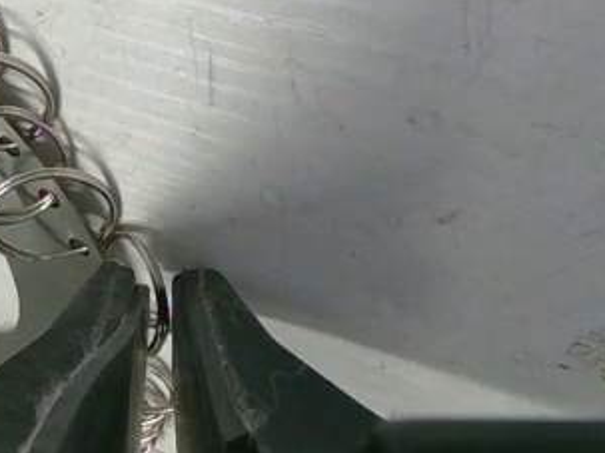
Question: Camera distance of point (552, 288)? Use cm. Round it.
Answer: Somewhere near 12 cm.

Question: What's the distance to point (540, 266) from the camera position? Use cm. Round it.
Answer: Roughly 12 cm.

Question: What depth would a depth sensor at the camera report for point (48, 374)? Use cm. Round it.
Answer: Close to 9 cm.

